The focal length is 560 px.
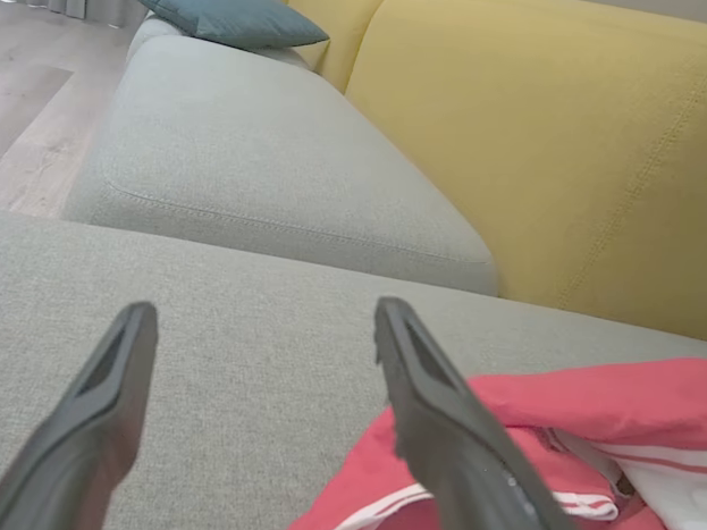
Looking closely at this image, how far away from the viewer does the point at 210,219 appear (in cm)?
61.3

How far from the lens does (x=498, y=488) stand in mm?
70

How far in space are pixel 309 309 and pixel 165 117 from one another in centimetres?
50.3

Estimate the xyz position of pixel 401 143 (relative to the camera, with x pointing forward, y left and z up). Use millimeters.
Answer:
(1232, -99, 262)

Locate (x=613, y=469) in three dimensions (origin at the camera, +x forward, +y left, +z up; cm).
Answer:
(30.5, -13.2, -10.5)

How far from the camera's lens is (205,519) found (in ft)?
0.75

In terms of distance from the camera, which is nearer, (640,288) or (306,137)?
(640,288)

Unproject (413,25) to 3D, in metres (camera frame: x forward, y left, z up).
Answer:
(1.316, -0.135, 0.552)

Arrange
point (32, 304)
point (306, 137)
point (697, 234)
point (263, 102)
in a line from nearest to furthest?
point (32, 304) → point (697, 234) → point (306, 137) → point (263, 102)

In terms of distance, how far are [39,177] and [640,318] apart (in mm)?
1236

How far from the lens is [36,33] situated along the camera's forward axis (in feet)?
8.16

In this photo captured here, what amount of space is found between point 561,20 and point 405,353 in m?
0.93

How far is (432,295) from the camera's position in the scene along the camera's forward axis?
1.667ft

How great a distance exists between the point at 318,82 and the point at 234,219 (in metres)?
0.98

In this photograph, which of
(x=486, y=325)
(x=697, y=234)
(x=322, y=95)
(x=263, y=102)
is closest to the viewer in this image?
(x=486, y=325)

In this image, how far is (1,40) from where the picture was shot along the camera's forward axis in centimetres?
218.1

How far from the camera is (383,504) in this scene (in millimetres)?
212

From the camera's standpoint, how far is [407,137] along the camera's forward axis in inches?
47.62

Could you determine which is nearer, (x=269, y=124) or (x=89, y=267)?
(x=89, y=267)

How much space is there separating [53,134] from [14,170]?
324 millimetres

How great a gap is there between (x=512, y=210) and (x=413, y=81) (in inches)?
20.49

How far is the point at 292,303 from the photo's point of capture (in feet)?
1.33
